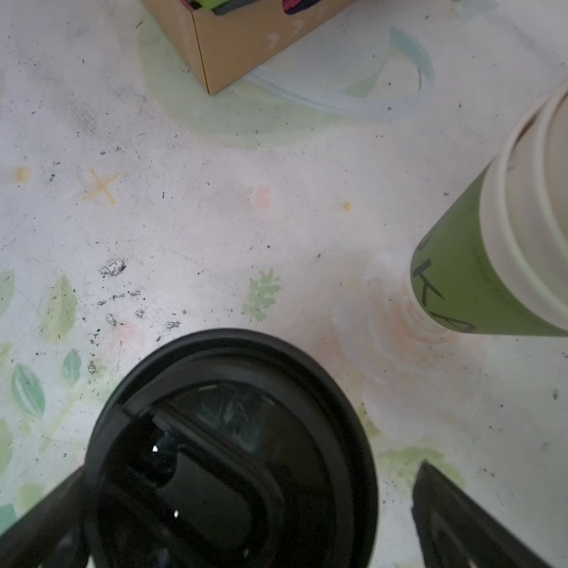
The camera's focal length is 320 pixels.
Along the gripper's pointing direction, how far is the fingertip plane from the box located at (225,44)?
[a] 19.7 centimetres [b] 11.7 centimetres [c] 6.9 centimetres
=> a
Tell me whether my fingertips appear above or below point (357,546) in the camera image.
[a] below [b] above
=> b
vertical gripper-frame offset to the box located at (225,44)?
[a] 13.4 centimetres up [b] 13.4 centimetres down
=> a
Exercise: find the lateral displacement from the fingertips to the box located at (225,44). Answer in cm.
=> 1.7 centimetres to the left
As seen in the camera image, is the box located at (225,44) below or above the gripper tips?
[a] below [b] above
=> b
